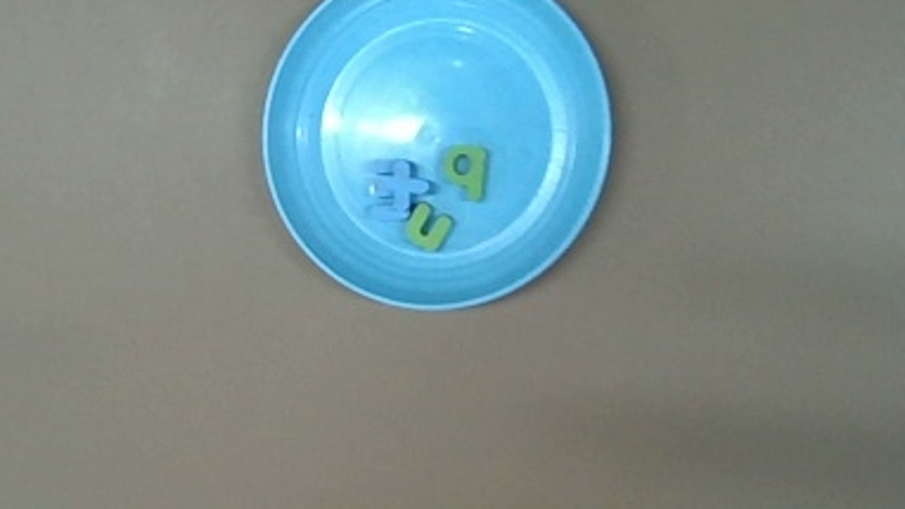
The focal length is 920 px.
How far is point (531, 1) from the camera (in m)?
0.506
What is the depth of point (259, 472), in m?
0.603
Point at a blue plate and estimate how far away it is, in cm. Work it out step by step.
Location: (501, 58)
Edges: (264, 133), (612, 133)
Apparent span = 612 - 264 = 348 px
True span ~ 20.0 cm
Depth = focal length * true span / apparent span = 920 * 20.0 / 348 = 52.9 cm
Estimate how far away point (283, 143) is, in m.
0.549
